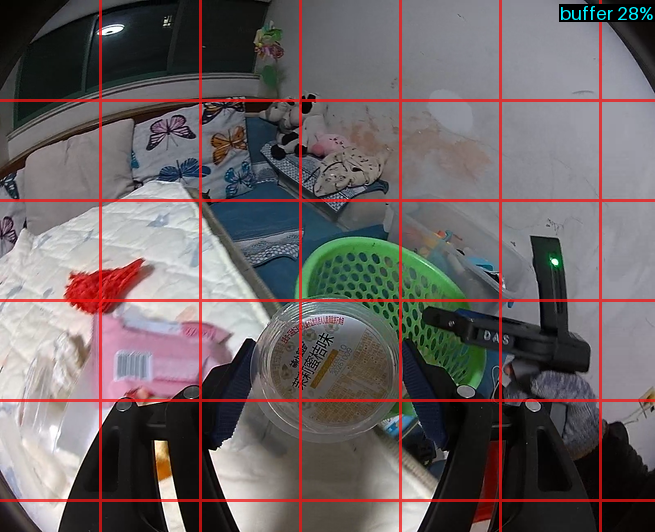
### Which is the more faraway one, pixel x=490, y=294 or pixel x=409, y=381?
pixel x=490, y=294

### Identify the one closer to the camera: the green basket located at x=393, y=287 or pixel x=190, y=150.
the green basket located at x=393, y=287

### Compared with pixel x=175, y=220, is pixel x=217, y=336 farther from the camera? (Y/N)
N

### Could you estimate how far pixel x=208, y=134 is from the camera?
34.7 inches

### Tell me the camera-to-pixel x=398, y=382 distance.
3.8 inches

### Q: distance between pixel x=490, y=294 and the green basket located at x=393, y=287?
12.3 inches

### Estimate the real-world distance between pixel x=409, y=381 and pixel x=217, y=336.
6.7 inches

